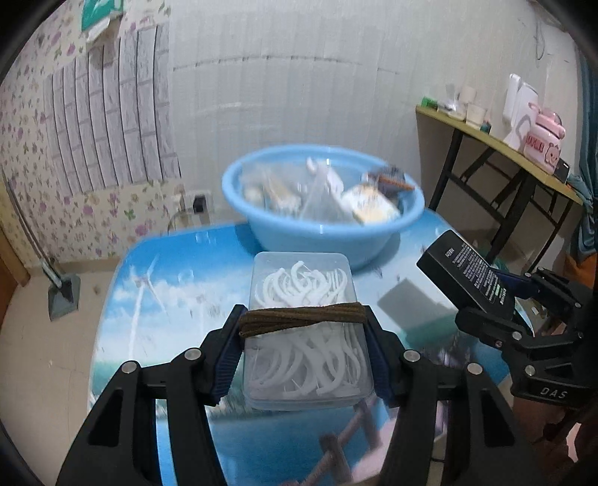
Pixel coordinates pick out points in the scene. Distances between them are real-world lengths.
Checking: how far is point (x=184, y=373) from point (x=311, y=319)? 5.8 centimeters
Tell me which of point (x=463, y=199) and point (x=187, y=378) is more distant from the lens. point (x=463, y=199)
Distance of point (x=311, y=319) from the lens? 9.8 centimeters
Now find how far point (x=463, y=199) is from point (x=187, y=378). 142.7 centimeters
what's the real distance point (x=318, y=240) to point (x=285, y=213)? 4.0 centimeters
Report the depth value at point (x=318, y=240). 21.6 centimeters
